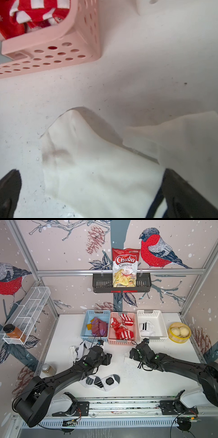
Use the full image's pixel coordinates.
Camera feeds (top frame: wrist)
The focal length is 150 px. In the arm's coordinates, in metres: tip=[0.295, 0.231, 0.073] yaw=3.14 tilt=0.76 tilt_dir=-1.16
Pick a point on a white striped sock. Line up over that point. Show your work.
White striped sock: pixel (96, 174)
Spot straight below the gripper: (114, 158)
Error right in the image ~ -0.019 m
Error up in the image ~ -0.017 m
Image right, in the arm's axes = (cos(yaw), sin(yaw)) = (cos(3.14), sin(3.14)) = (-1.000, 0.002)
Image up, in the arm's axes = (-sin(yaw), cos(yaw)) = (-0.002, -1.000)
Move = error right * image right + error up * image up = -0.019 * (-1.000, 0.002) + (-0.017) * (-0.002, -1.000) = (0.019, 0.017) m
New position = tip + move = (0.295, 0.231) + (0.019, 0.017) = (0.314, 0.248) m
Length of the move = sqrt(0.019**2 + 0.017**2) = 0.025 m
Lined up to begin with (within 0.02 m)? 0.025 >= 0.02, so no
